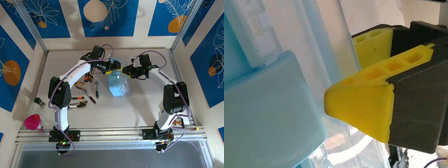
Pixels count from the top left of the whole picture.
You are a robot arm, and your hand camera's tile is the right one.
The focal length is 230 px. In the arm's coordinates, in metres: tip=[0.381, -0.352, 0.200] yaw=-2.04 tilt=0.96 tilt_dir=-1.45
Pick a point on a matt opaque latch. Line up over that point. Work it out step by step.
Matt opaque latch: pixel (253, 124)
Where the gripper would land: (297, 140)
Gap right in the image ≈ -0.019 m
Gap up in the image ≈ 0.011 m
Image right, in the arm's axes = (cos(yaw), sin(yaw)) = (cos(-2.04), sin(-2.04)) = (-0.452, -0.892)
Image up, in the arm's axes = (-sin(yaw), cos(yaw)) = (0.892, -0.452)
Move = gap right × image right + gap up × image up = -0.019 × (-0.452, -0.892) + 0.011 × (0.892, -0.452) = (0.018, 0.012) m
Goal = tip + move = (0.381, -0.352) + (0.018, 0.012) = (0.399, -0.340) m
Distance to move = √(0.018² + 0.012²) = 0.022 m
Lined up before the move (within 0.02 m)? 0.022 ≥ 0.02, so no
